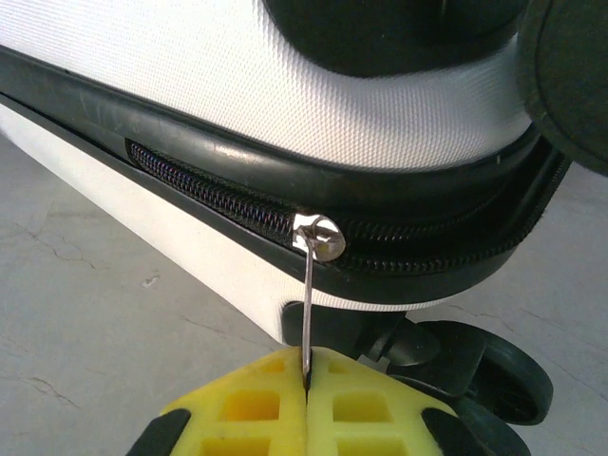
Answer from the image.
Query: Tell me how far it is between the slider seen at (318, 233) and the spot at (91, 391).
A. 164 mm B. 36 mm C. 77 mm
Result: A. 164 mm
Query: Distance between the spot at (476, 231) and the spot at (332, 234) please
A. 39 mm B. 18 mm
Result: A. 39 mm
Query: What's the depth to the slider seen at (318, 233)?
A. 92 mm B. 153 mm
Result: A. 92 mm
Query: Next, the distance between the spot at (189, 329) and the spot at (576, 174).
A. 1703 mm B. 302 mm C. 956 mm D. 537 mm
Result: B. 302 mm
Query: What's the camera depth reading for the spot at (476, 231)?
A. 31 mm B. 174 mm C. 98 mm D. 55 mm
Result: C. 98 mm
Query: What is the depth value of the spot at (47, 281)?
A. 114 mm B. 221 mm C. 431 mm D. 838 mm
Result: B. 221 mm
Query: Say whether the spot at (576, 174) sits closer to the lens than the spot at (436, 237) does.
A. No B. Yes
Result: A. No
